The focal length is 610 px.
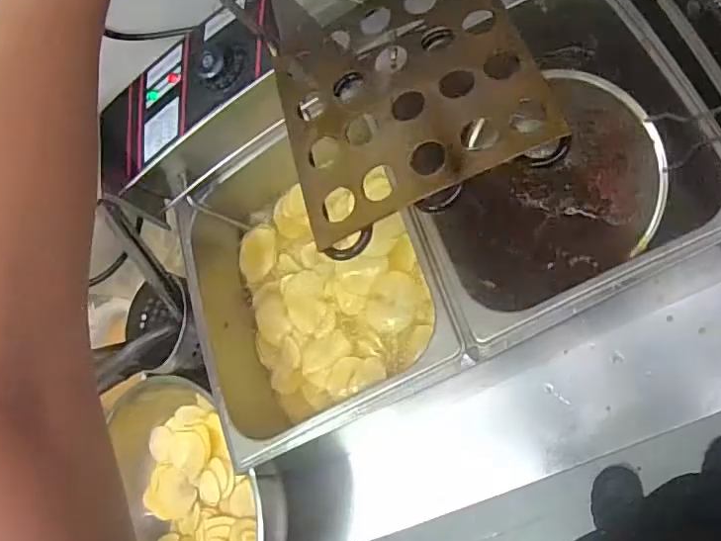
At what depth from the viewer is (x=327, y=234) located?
0.40m

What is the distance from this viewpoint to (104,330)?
914mm

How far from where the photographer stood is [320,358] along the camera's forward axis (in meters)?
0.66

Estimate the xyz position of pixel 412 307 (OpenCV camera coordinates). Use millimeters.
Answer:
(53, 38, 622)

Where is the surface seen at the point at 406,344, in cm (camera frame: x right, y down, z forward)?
(4.7, 7.5, 61.7)

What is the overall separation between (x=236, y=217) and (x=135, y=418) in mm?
323

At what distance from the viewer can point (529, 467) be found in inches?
23.79

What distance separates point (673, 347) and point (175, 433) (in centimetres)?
64.4

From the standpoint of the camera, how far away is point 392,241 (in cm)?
65.5

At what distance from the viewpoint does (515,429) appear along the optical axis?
608 millimetres

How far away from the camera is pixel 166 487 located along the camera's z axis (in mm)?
797

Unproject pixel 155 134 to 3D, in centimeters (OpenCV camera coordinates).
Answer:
(-22.8, -15.7, 63.6)

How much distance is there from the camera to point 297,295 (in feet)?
2.29

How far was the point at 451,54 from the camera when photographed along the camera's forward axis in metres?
0.40
